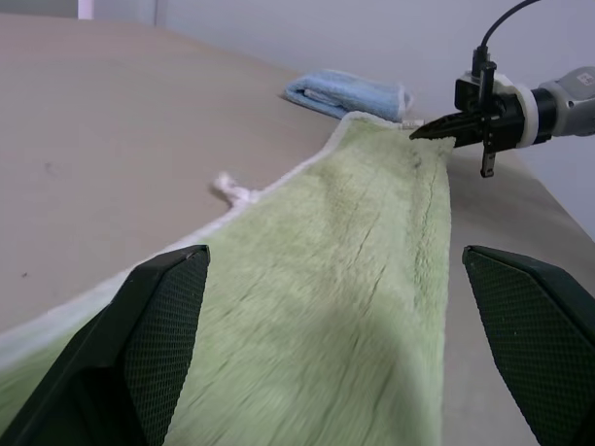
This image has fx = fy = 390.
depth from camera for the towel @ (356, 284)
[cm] 16.8 cm
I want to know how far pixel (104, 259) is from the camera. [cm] 15.9 cm
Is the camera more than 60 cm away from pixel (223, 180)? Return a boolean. false
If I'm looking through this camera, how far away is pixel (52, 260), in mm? 151 mm
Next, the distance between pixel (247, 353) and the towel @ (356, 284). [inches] 2.5 in
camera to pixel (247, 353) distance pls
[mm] 122 mm
